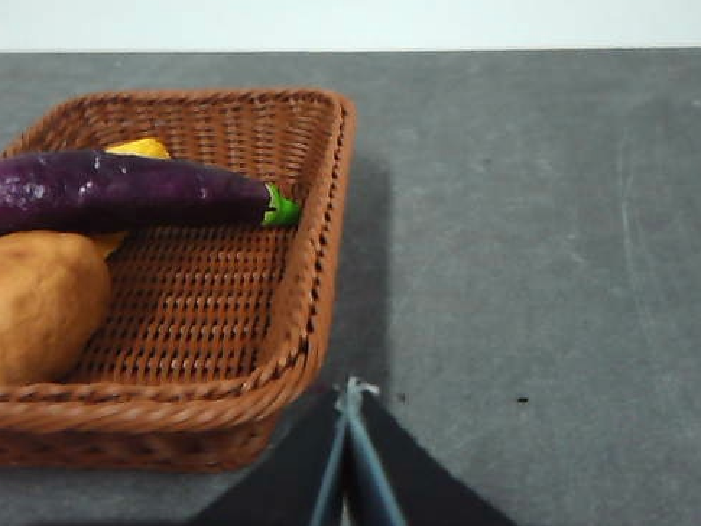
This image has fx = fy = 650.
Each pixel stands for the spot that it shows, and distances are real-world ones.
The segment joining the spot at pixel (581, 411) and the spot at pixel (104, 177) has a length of 23.6 cm.
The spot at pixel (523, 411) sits 27.7 cm from the camera.
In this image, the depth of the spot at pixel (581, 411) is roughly 27.6 cm.
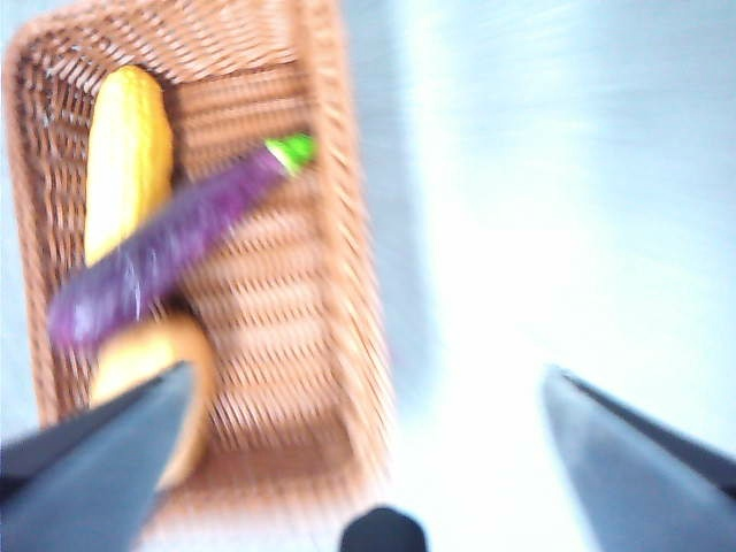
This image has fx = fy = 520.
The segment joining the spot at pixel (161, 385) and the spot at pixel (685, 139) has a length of 29.0 cm.
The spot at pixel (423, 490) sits 8.7 cm from the camera.
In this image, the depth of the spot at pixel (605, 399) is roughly 8.7 cm.
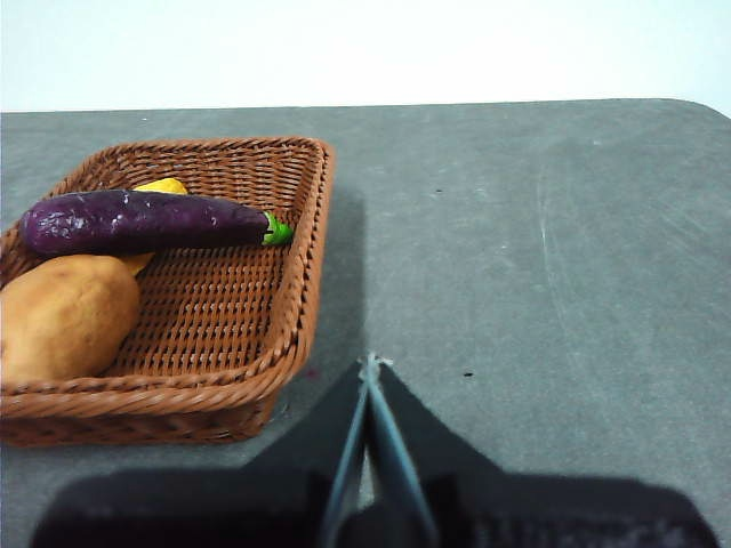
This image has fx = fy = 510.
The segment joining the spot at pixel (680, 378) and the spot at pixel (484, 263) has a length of 14.5 cm.
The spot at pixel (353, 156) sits 55.8 cm from the camera.
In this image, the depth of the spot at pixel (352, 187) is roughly 49.4 cm.
